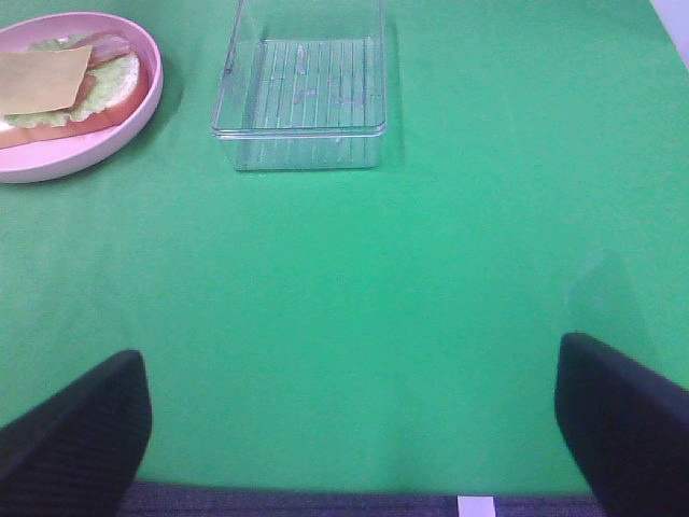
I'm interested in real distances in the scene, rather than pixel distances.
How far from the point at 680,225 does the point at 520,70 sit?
0.632 feet

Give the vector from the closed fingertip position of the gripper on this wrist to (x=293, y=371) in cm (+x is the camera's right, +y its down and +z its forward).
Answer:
(-3.2, 5.2, 21.9)

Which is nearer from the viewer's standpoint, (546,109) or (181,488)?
(181,488)

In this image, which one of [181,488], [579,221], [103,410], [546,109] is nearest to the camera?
[103,410]

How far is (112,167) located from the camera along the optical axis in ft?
1.457

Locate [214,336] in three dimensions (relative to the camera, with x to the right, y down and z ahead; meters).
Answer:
(-0.085, 0.064, 0.355)

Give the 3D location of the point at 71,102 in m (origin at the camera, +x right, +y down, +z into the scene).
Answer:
(-0.226, -0.113, 0.450)

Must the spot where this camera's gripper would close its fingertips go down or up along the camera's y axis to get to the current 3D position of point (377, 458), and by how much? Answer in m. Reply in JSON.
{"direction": "down", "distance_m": 0.094}

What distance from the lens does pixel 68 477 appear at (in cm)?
8.8

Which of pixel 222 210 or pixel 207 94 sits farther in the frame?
pixel 207 94

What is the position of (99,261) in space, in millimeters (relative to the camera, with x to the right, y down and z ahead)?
(-177, 16, 393)

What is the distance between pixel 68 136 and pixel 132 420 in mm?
417

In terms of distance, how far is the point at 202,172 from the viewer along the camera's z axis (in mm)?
437

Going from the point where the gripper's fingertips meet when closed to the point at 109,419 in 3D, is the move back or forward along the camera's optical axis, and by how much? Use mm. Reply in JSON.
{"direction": "back", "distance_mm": 19}

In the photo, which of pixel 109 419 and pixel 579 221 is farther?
pixel 579 221

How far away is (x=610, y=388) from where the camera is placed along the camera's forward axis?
9.9 cm

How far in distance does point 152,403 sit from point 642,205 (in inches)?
14.37

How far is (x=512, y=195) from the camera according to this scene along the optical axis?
0.410 metres

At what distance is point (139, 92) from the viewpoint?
469 millimetres

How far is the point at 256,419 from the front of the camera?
1.062 ft

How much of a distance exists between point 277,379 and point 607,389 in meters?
0.261

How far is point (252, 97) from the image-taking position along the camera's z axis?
1.592 ft

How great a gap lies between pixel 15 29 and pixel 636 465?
0.608 meters

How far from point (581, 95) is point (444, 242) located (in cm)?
19.9

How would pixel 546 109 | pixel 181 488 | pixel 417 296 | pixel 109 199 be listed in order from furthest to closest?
pixel 546 109 > pixel 109 199 > pixel 417 296 > pixel 181 488

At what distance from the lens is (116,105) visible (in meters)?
0.456

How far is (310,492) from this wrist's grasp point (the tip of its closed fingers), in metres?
0.211
